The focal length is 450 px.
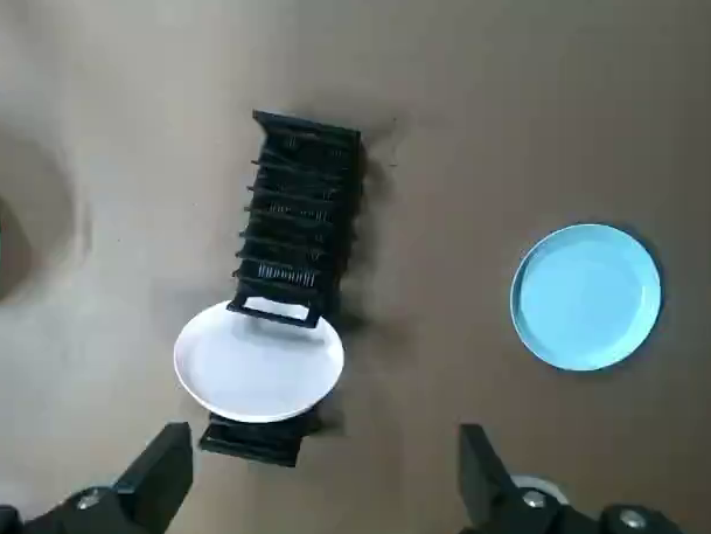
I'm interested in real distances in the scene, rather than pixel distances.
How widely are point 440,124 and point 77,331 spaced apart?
549mm

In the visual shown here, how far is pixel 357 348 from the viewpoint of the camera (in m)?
0.593

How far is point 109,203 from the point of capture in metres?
0.582

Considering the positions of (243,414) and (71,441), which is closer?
(243,414)

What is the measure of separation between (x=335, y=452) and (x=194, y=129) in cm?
46.3

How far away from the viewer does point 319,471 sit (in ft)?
2.018

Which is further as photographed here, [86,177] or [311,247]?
[86,177]

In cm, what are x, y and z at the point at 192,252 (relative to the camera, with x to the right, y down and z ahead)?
(-21.3, -1.8, 58.6)

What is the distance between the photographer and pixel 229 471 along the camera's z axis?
61.9 centimetres

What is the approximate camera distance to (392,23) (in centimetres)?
54.6

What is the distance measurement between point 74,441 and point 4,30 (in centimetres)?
54.2

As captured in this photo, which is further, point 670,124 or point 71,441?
point 71,441

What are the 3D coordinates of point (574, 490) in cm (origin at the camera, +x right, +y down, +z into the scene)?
(29.7, 30.2, 60.7)

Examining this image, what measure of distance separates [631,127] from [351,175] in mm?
346

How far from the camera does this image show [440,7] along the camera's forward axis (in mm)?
542

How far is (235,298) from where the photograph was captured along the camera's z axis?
1.787 feet

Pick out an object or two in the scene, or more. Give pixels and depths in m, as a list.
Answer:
- blue plate (585, 296): 0.572 m

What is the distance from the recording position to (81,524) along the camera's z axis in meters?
0.087
